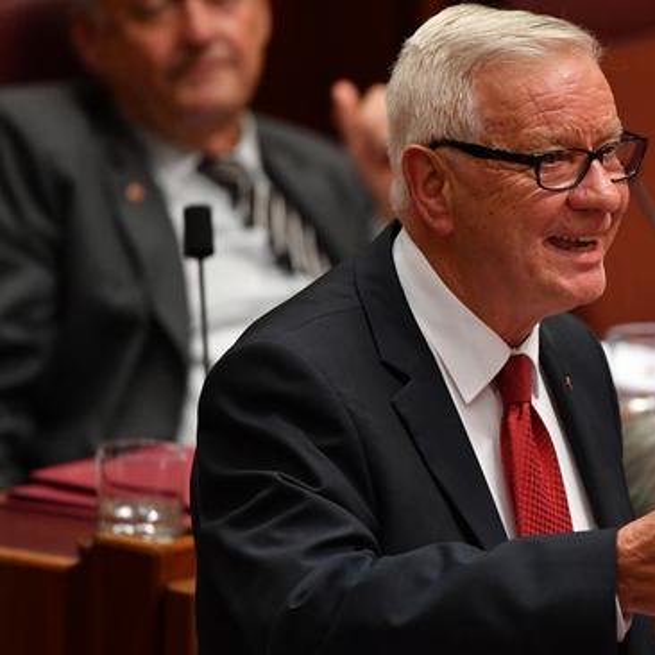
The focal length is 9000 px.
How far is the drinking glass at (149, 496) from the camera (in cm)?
744.3
